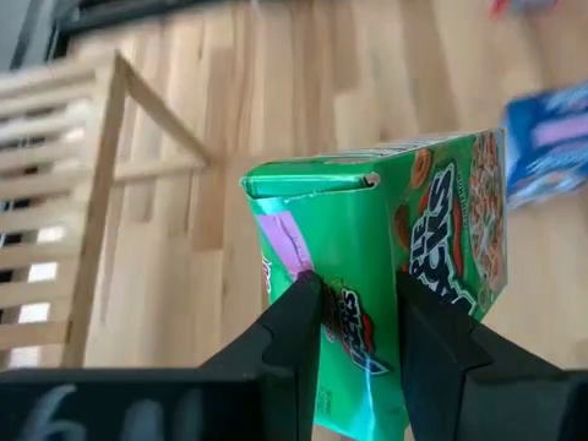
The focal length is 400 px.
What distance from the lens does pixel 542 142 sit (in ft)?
0.84

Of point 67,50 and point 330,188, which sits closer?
point 330,188

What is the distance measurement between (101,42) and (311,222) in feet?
2.18

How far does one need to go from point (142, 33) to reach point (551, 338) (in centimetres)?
65.0

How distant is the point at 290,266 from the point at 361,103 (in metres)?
0.39

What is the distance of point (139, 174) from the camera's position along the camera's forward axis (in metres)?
0.50

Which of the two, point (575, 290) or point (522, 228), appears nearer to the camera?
point (575, 290)

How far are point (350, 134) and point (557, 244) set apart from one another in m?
0.23

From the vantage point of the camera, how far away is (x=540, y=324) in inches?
12.63

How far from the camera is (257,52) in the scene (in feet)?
1.73

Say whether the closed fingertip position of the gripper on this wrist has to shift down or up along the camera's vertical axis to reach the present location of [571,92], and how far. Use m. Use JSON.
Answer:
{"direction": "up", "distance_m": 0.109}

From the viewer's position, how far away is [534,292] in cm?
33.0

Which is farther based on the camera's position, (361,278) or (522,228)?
(522,228)

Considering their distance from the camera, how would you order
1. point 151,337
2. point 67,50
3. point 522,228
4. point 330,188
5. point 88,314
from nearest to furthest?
point 330,188, point 88,314, point 522,228, point 151,337, point 67,50

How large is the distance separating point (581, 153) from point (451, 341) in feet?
0.91

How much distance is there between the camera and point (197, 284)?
16.87 inches

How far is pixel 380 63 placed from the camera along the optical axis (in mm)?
467

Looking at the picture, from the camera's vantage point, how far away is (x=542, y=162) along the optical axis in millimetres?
276

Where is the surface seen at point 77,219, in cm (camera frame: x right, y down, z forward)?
(-14.7, 0.0, 28.2)

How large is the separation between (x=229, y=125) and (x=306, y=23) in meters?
0.17

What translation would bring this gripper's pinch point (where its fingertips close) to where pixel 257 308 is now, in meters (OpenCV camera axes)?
(-0.054, 0.067, 0.291)

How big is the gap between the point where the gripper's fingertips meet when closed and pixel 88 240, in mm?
228

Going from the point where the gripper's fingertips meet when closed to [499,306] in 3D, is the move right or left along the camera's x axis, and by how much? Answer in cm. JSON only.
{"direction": "right", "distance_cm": 16.3}

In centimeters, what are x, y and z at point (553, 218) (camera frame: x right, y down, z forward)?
(23.9, -0.2, 34.7)

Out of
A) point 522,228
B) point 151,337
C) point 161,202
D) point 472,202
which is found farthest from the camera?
point 161,202

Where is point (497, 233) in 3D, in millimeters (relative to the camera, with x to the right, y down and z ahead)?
(96, 6, 179)

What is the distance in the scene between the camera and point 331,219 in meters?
0.09
